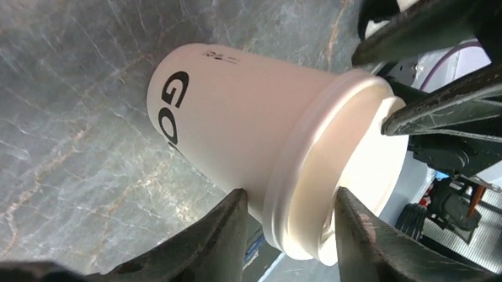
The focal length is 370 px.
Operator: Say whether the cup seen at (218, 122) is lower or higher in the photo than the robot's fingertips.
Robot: Higher
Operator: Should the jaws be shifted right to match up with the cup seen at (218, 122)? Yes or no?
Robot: No
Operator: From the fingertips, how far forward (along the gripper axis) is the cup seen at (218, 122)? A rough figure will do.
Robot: About 27 mm
